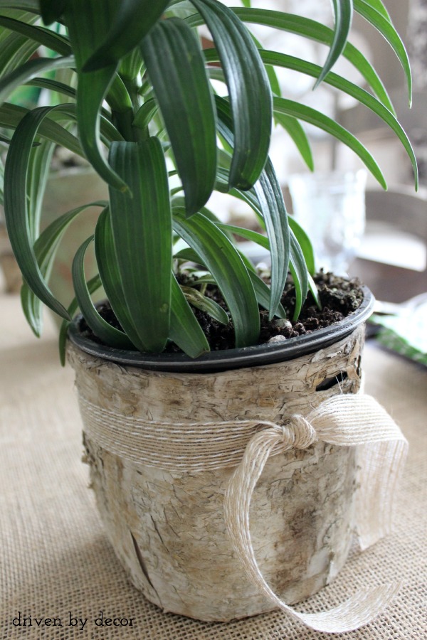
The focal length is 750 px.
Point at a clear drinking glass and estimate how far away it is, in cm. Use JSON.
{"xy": [331, 215], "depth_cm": 88.4}
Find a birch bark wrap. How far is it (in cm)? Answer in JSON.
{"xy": [250, 466], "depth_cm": 38.0}
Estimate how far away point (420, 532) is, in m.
0.488
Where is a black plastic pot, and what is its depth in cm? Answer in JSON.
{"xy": [230, 355], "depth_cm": 37.3}
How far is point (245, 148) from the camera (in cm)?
32.2
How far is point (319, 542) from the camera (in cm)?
43.5
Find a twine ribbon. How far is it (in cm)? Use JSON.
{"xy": [250, 464], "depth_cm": 38.0}
